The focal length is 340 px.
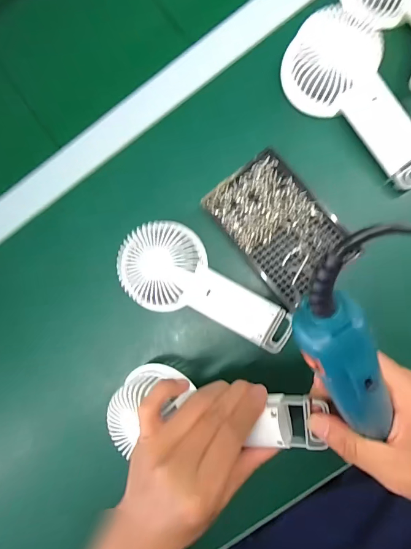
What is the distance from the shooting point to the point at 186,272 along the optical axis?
31.9 cm

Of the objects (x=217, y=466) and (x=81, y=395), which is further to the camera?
(x=81, y=395)

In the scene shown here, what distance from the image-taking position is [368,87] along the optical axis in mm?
312

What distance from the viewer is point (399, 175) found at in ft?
1.047

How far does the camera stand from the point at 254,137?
47.2cm

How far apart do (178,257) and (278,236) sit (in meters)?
0.100

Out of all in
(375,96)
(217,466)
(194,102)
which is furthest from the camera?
(194,102)

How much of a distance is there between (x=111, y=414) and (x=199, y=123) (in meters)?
0.361

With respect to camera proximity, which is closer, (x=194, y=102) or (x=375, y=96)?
(x=375, y=96)

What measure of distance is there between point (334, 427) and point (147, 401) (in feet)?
0.435

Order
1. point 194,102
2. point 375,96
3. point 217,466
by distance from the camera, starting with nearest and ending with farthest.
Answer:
1. point 217,466
2. point 375,96
3. point 194,102

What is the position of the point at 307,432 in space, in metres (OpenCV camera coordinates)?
(0.076, 0.117, 0.253)

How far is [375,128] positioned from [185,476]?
1.101 feet

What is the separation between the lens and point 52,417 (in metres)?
0.511

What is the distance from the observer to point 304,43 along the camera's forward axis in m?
0.319

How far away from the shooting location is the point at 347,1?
34.4 cm

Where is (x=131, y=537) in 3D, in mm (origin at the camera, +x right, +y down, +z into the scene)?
(-53, 187, 242)

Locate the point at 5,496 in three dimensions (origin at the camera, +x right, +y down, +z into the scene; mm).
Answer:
(-271, 301, 460)

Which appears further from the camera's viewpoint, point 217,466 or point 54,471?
point 54,471

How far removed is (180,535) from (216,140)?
0.433 m

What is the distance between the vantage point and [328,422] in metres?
0.239

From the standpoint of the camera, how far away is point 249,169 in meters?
0.338

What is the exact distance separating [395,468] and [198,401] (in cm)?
13.7
